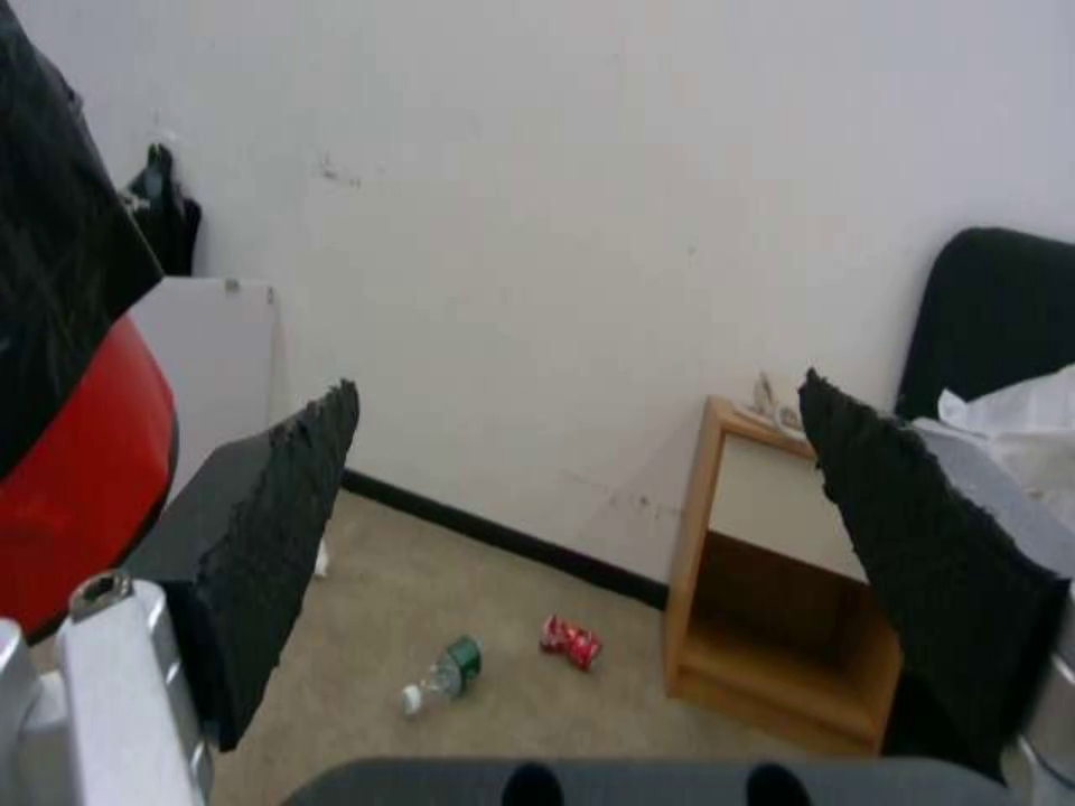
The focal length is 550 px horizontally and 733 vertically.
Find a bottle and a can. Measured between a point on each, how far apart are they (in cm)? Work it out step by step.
Bottle: at (443, 674), depth ≈ 94.3 cm
Can: at (571, 642), depth ≈ 113.7 cm
Difference in the image plane ≈ 23.3 cm
Depth difference = 113.7 - 94.3 = 19.4 cm
Distance = sqrt(difference in the image plane^2 + depth difference^2) = sqrt(23.3^2 + 19.4^2) = 30.3 cm
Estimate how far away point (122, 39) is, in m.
1.618
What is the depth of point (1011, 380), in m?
1.190
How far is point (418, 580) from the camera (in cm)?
127.3
